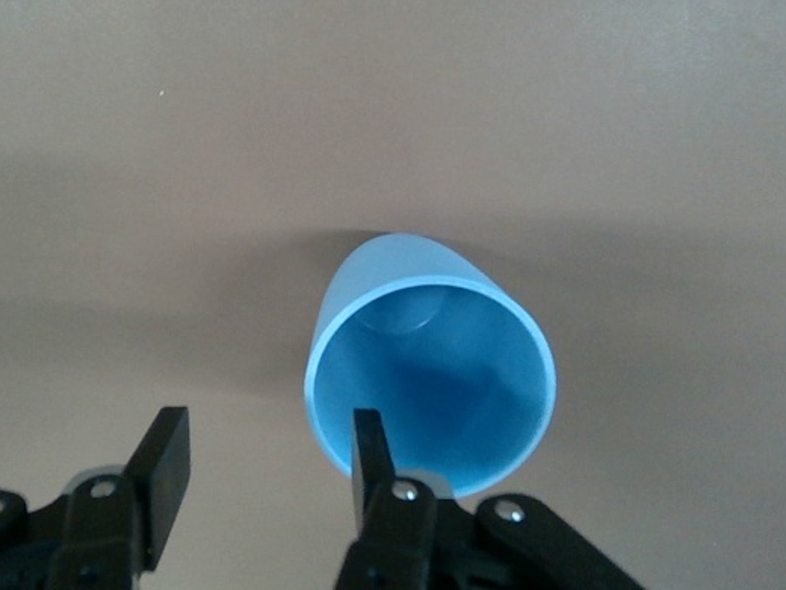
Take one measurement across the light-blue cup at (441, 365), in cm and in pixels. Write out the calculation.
True size ≈ 7.7 cm
Edge pixels: (313, 341), (555, 388)
Size in the image = sqrt((555 - 313)^2 + (388 - 341)^2) = 247 px
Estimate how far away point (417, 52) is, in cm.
25.7
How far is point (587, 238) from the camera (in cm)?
27.5
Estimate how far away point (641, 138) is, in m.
0.263
